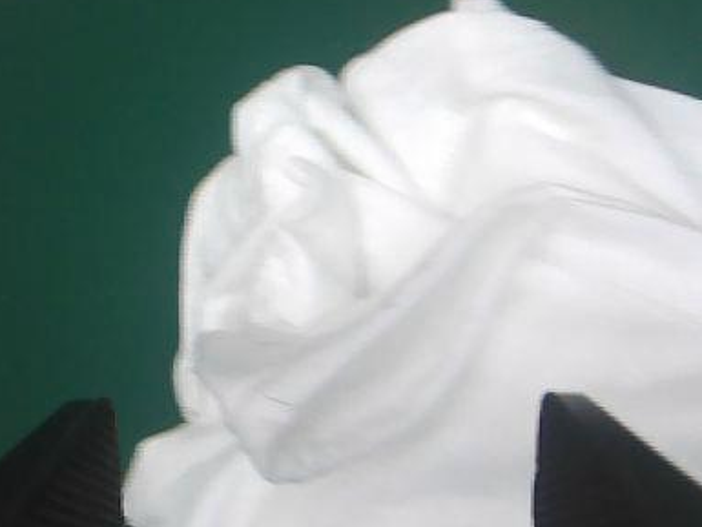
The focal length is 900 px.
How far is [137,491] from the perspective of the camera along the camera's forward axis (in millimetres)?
331

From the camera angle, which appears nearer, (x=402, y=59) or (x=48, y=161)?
(x=402, y=59)

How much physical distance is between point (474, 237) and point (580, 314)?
3.6cm

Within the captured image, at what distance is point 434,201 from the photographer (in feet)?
0.91

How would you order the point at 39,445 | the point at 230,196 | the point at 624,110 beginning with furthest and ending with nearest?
the point at 230,196
the point at 624,110
the point at 39,445

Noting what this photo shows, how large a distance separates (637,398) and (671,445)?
0.01 m

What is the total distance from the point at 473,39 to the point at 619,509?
0.653 feet

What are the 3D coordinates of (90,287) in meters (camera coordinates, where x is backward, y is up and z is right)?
(-0.370, -0.010, -0.108)

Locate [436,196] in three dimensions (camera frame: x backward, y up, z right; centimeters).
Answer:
(-27.7, 2.1, 2.6)

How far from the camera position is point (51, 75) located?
406 millimetres

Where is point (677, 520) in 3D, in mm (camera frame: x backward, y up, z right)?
(-88, -24, 31)

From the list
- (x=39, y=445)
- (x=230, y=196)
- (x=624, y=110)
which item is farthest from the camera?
(x=230, y=196)

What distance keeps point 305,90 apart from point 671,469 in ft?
0.74

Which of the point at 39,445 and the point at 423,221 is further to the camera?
the point at 423,221

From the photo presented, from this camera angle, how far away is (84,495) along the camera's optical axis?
4.18 inches

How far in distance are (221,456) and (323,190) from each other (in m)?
0.10

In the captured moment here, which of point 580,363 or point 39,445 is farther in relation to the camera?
point 580,363

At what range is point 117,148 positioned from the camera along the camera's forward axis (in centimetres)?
37.4

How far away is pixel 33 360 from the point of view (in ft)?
1.26

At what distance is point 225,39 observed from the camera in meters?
0.35

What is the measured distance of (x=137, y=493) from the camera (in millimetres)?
331

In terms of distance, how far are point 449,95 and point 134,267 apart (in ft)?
0.51

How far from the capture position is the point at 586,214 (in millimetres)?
246
